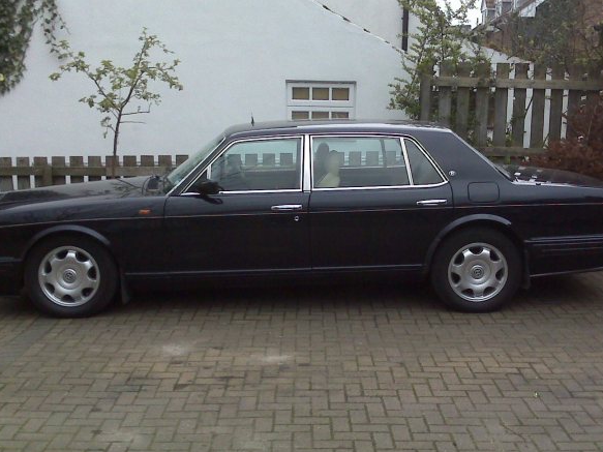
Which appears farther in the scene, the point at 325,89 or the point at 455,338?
the point at 325,89

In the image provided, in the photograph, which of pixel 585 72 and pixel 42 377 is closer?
pixel 42 377

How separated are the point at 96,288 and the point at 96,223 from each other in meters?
0.53

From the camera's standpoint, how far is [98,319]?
6.88 meters

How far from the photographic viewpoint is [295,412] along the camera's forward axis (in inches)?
195

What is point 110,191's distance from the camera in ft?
23.7

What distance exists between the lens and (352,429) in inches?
184

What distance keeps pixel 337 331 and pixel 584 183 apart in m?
2.52

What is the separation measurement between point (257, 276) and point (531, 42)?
27.5 feet

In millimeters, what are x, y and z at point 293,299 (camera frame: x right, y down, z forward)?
(-73, 652, 7416)

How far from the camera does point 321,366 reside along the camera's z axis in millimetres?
5714

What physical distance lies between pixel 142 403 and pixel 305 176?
2499mm

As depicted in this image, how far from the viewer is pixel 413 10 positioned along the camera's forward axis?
11251mm

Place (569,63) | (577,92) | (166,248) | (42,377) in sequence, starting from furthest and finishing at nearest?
1. (569,63)
2. (577,92)
3. (166,248)
4. (42,377)

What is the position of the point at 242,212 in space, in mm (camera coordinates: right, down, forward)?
(-473, -108, 6720)

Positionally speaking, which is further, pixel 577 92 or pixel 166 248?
pixel 577 92

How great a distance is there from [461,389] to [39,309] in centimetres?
357

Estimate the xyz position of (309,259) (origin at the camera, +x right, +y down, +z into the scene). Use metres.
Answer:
(0.07, 0.27, 6.80)

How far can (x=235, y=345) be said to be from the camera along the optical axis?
20.2 ft

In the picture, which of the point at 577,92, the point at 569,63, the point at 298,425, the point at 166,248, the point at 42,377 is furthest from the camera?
the point at 569,63

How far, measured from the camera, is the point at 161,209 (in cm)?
674

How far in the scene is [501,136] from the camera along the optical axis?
10.1m

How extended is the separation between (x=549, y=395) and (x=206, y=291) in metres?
3.51
